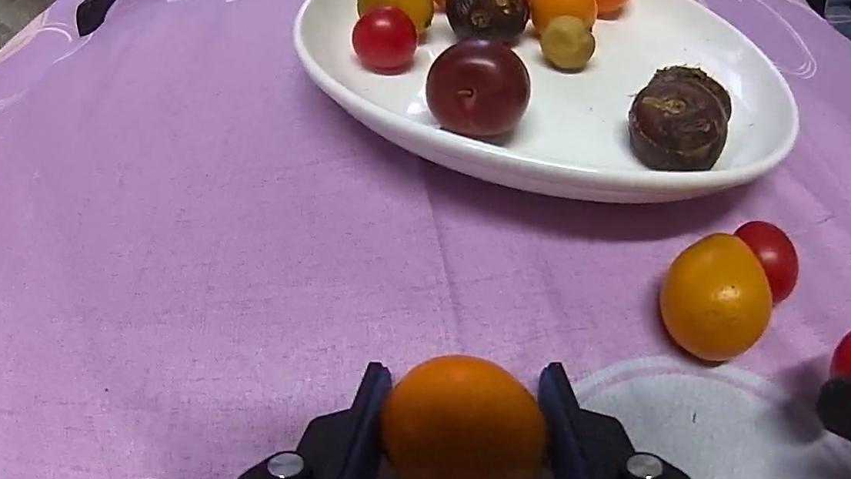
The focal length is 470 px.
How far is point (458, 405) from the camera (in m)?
0.095
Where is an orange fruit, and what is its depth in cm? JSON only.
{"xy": [463, 433], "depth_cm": 9.3}
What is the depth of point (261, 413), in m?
0.119
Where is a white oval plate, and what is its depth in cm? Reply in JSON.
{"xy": [566, 148], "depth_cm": 18.3}
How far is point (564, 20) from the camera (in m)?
0.206
